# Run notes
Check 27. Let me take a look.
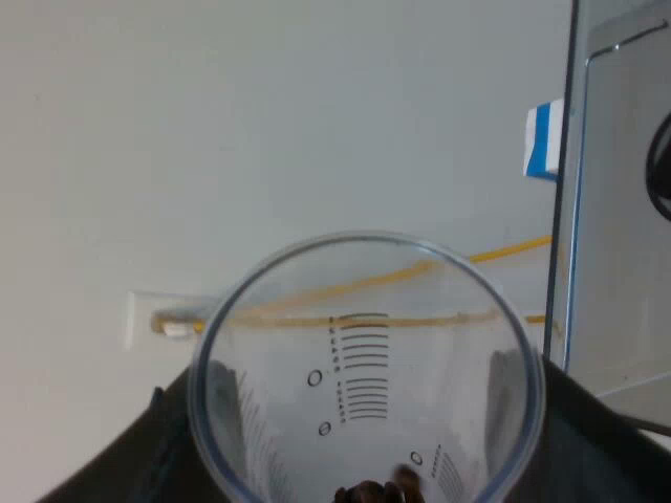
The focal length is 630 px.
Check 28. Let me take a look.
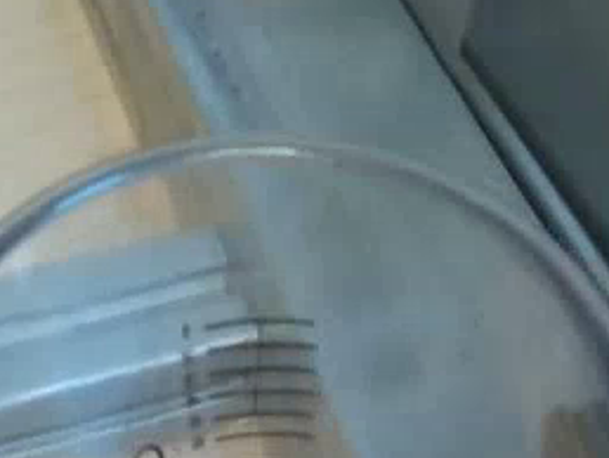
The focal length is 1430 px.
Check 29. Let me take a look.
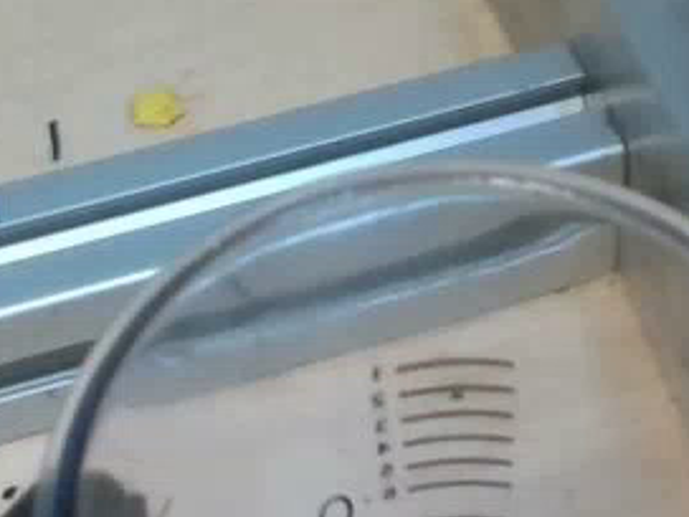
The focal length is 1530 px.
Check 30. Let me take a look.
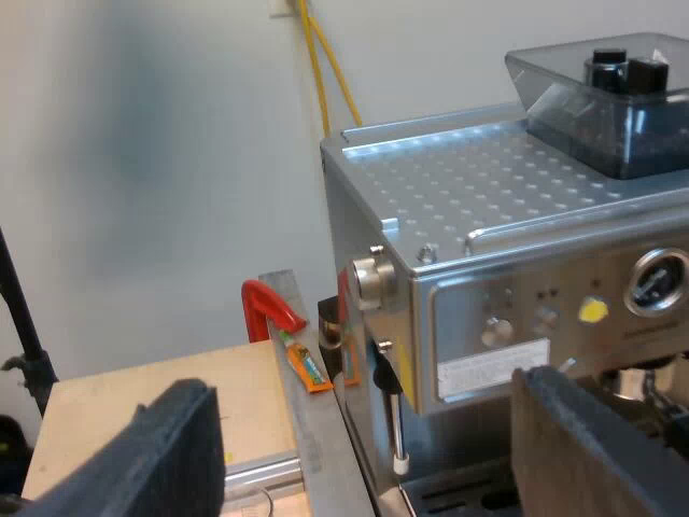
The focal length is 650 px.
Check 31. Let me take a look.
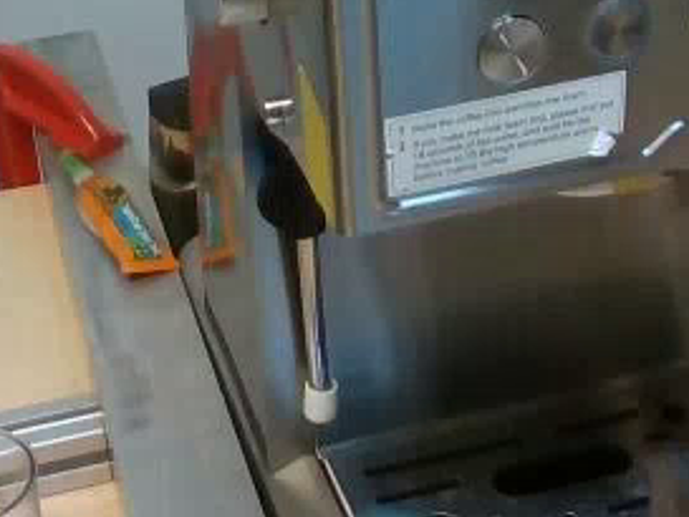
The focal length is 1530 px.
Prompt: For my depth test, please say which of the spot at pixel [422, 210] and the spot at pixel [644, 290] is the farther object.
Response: The spot at pixel [644, 290].

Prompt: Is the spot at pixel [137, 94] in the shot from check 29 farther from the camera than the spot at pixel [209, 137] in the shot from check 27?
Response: No.

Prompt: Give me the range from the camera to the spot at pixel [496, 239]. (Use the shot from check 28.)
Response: 11.5 cm.

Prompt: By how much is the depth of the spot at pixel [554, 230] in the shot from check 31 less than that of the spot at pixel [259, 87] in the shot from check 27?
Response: 35.4 cm.

